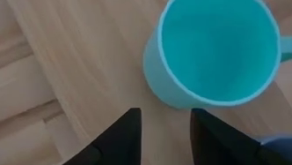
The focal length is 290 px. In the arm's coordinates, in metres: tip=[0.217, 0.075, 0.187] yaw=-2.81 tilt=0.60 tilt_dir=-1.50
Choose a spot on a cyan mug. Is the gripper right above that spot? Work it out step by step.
Cyan mug: pixel (217, 46)
Where the gripper would land: (119, 137)
Offset right in the picture ≈ 0.083 m
Offset up in the picture ≈ 0.079 m
Picture right, in the arm's axes = (cos(yaw), sin(yaw)) = (cos(-2.81), sin(-2.81)) = (-0.946, -0.326)
Picture up, in the arm's axes = (-sin(yaw), cos(yaw)) = (0.326, -0.946)
Move = offset right × picture right + offset up × picture up = 0.083 × (-0.946, -0.326) + 0.079 × (0.326, -0.946) = (-0.053, -0.102) m
Goal = tip + move = (0.217, 0.075) + (-0.053, -0.102) = (0.164, -0.027) m
Distance to move = √((-0.053)² + (-0.102)²) = 0.115 m
Lined up (within 0.02 m)? 0.115 ≥ 0.02, so no
